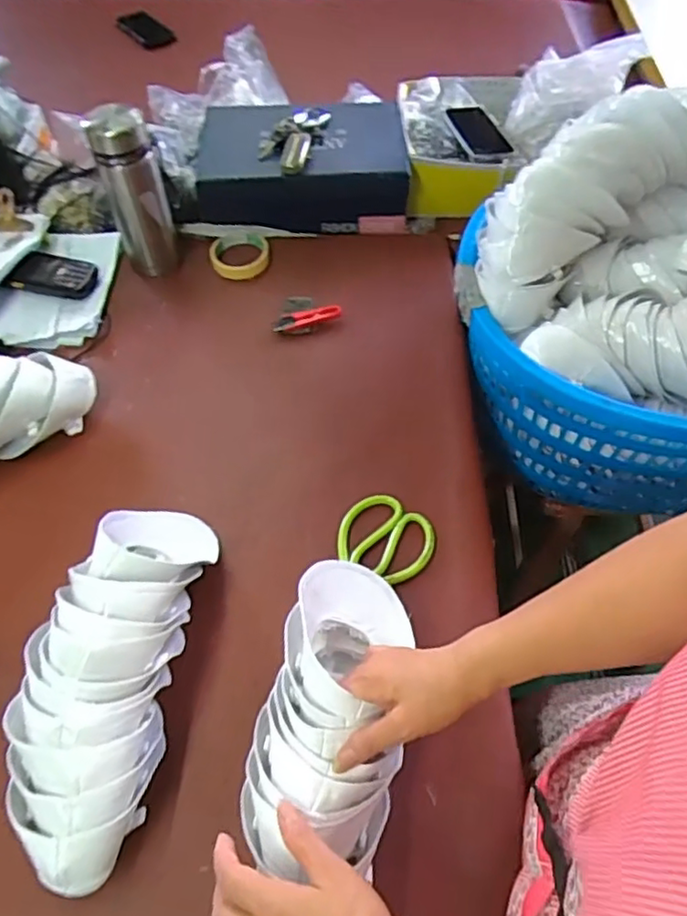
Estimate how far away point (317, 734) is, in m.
0.508
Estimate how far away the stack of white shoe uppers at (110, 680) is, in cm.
58.3
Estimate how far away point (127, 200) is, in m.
0.862
